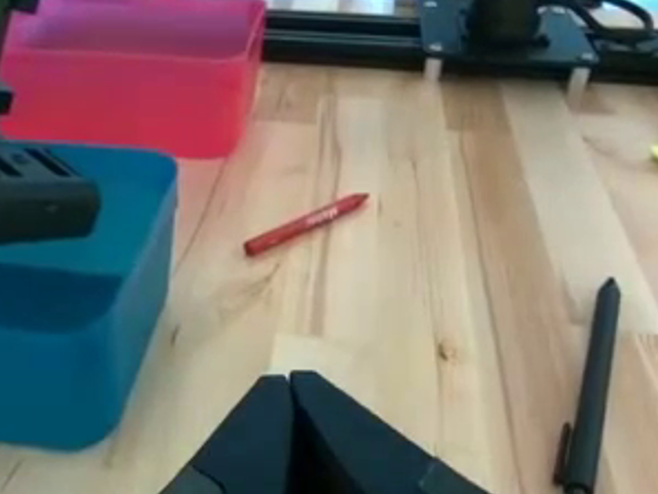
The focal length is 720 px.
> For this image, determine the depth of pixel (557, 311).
roughly 0.351 meters
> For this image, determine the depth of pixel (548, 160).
roughly 0.473 meters
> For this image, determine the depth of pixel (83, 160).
roughly 0.313 meters
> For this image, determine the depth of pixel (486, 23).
roughly 0.576 meters
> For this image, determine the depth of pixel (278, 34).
roughly 0.585 meters
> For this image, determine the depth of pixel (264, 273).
roughly 0.355 meters
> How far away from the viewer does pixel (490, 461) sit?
roughly 0.275 meters
